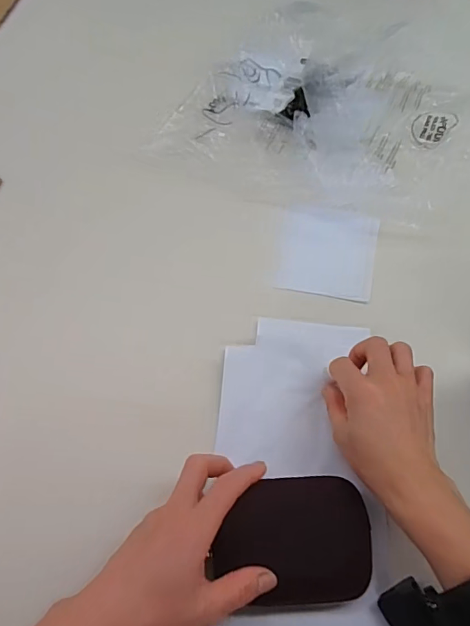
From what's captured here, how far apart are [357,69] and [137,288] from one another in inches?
16.21

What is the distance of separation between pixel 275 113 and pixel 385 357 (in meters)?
0.370

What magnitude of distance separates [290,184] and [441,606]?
41.5 centimetres

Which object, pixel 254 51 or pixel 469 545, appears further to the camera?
pixel 254 51

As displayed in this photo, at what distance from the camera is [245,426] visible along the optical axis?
1.253ft

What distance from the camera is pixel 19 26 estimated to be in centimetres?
67.1

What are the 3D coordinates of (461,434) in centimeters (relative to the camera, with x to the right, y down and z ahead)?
(20.4, 10.9, 39.4)

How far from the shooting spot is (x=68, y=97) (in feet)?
2.064

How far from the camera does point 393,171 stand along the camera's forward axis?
0.535m

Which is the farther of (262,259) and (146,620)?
(262,259)

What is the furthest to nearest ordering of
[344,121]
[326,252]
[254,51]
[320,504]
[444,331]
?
1. [254,51]
2. [344,121]
3. [326,252]
4. [444,331]
5. [320,504]

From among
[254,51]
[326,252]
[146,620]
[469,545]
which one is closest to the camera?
[146,620]

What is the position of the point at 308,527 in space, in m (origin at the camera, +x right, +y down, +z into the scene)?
(0.056, 0.164, 0.338)

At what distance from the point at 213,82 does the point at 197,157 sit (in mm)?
142

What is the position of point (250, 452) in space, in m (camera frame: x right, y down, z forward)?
(0.013, 0.116, 0.369)

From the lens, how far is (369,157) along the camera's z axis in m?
0.540

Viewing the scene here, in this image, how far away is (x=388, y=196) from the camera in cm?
51.4

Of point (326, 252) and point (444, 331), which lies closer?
point (444, 331)

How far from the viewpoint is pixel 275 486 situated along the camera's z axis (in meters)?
0.348

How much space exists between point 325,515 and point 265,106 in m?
0.491

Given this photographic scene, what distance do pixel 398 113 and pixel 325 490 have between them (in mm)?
473

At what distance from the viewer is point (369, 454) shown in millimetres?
323

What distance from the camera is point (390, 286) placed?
0.463 m
